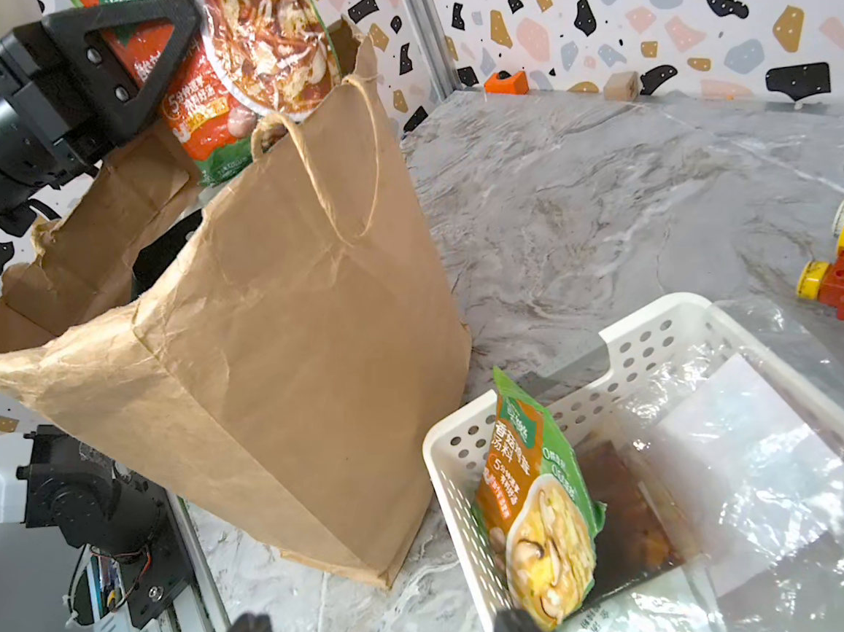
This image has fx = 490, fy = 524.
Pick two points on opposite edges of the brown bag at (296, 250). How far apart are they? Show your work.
Actual size ≈ 26.1 cm
Opposite edges: (164, 485), (379, 104)
Size in pixels = √((379 − 164)² + (485 − 104)²) = 437 px
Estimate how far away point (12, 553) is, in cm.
64.3
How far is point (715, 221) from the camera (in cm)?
44.8
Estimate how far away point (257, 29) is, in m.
0.271
